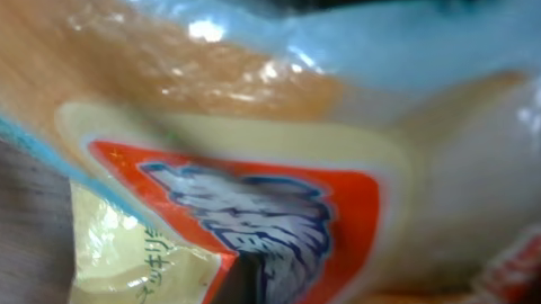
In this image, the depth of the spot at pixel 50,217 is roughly 138 millimeters.
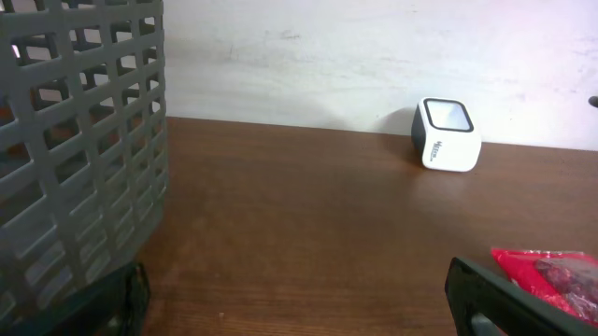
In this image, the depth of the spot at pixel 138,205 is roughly 285 millimeters.
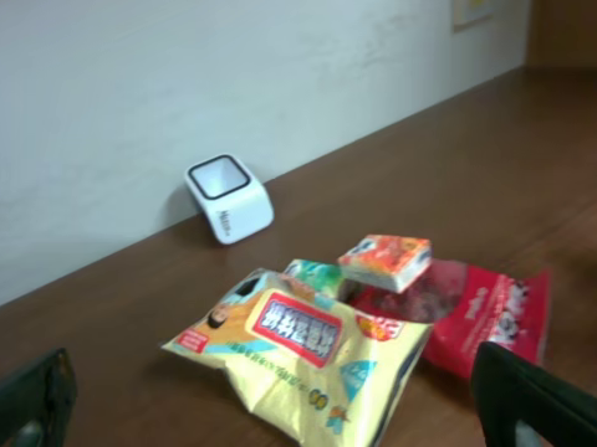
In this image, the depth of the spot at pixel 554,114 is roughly 723 millimeters.
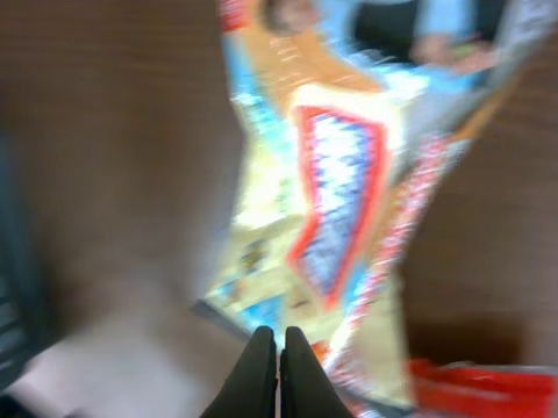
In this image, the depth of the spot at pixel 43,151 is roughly 358 millimeters.
